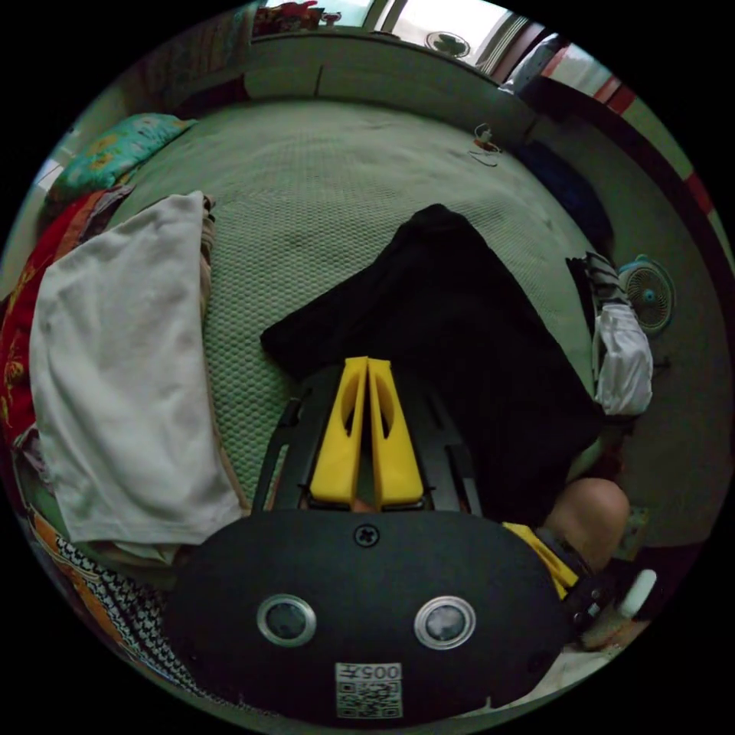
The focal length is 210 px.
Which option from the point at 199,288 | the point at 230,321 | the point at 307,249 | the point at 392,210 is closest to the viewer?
the point at 199,288

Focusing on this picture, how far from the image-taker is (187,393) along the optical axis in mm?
149

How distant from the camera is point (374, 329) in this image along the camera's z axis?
25.8cm

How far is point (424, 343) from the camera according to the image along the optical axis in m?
0.268

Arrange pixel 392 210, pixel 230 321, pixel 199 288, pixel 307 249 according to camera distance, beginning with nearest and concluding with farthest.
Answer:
pixel 199 288, pixel 230 321, pixel 307 249, pixel 392 210

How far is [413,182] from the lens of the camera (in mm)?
374

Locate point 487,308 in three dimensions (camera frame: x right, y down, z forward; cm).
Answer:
(18.4, -10.2, 30.2)

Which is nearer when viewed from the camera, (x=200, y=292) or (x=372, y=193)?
(x=200, y=292)

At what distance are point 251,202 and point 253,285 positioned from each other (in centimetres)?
19.1

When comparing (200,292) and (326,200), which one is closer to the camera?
(200,292)

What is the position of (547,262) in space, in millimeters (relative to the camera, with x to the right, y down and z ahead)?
(490, -305, 428)

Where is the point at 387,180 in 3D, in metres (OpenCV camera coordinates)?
(0.035, -0.416, 0.353)

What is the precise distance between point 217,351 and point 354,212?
303mm

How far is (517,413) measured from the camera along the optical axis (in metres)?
0.284

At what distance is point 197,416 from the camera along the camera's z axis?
151 mm

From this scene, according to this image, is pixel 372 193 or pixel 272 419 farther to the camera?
pixel 372 193

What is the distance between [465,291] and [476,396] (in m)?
0.158

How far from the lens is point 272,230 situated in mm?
260

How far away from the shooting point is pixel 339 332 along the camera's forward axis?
0.244m

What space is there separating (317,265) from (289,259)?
0.129ft

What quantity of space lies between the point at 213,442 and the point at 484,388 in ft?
1.093

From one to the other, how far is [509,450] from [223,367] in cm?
40.0

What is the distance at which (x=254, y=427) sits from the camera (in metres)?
0.216
